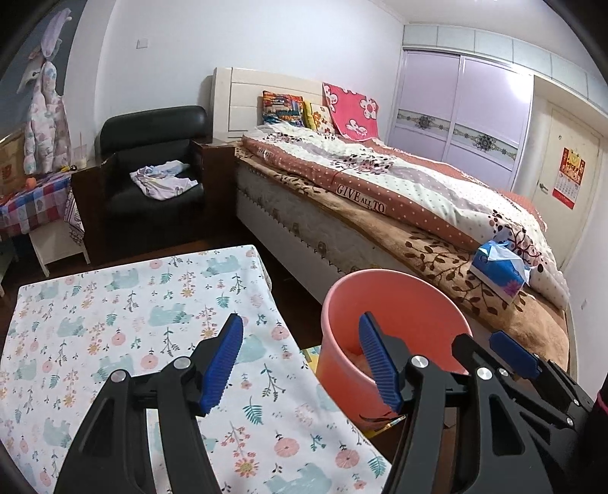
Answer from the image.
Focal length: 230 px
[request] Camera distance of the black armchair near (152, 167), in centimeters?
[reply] ~110.0 centimeters.
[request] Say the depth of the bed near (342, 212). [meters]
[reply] ~0.662 meters.
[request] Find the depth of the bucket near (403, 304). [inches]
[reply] ~14.6 inches.
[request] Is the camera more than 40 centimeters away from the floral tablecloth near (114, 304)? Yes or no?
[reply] No.
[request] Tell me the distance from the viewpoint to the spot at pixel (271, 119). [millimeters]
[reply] ~1563 millimeters.
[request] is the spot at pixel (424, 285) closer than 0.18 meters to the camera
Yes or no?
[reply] No.
